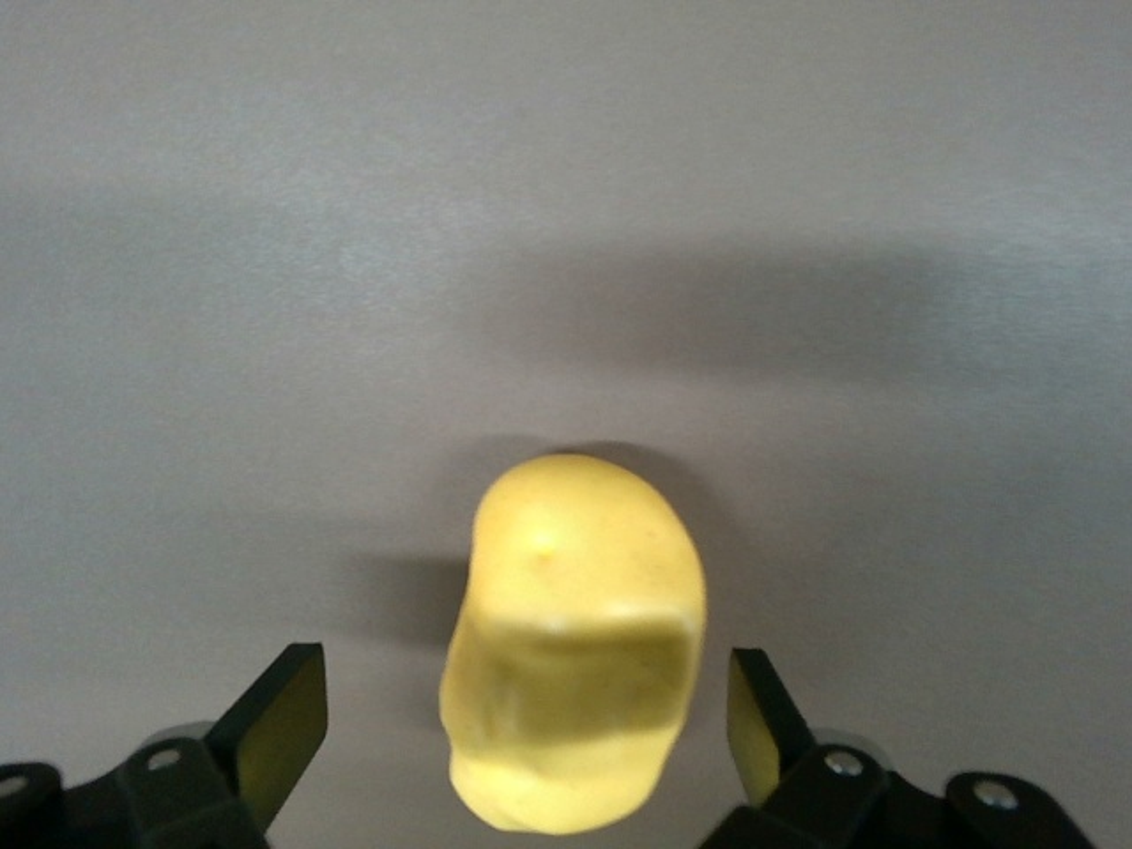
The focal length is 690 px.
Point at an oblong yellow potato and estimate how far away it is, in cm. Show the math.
Pixel: (572, 667)
Edges: (457, 624), (696, 674)
Span in the image = sqrt((696 - 457)**2 + (674 - 624)**2) = 244 px
Actual span ~ 5.2 cm
Distance = focal length * actual span / span in the image = 690 * 5.2 / 244 = 14.7 cm
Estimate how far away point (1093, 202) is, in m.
0.15
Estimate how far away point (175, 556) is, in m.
0.19
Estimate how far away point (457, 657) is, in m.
0.15
